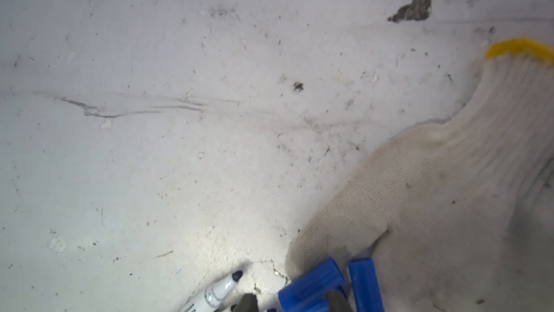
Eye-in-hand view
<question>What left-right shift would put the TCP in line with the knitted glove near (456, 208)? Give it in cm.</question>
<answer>right: 8.3cm</answer>
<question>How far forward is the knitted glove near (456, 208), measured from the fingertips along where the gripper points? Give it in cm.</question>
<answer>2.8cm</answer>
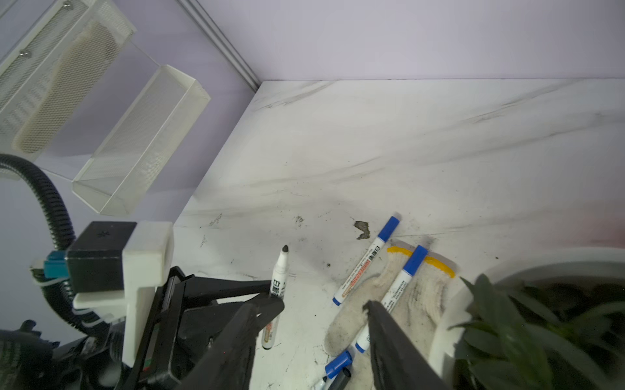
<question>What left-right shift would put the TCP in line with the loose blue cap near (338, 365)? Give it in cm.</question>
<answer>right: 3.8cm</answer>
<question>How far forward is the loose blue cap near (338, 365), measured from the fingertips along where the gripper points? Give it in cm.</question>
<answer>8.5cm</answer>
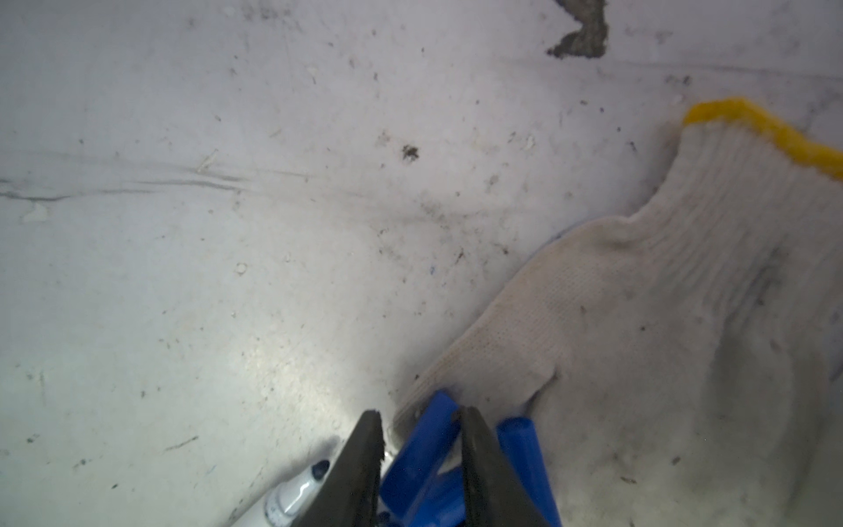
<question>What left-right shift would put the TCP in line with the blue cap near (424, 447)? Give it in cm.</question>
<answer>right: 0.4cm</answer>
